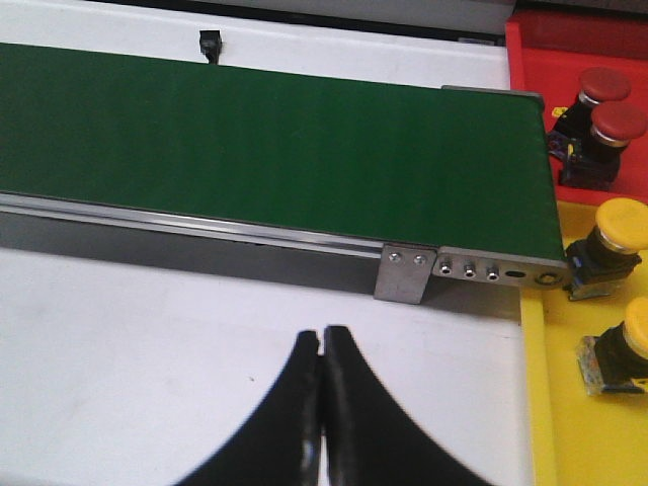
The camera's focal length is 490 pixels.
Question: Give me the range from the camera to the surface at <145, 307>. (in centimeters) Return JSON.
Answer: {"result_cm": 35.4}

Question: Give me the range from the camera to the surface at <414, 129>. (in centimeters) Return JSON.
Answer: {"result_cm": 36.1}

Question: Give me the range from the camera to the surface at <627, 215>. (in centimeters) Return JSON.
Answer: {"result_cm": 30.5}

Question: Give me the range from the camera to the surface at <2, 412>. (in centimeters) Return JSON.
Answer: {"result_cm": 31.1}

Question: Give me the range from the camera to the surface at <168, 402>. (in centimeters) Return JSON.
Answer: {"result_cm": 31.7}

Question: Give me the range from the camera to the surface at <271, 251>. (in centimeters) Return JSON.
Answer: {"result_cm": 38.3}

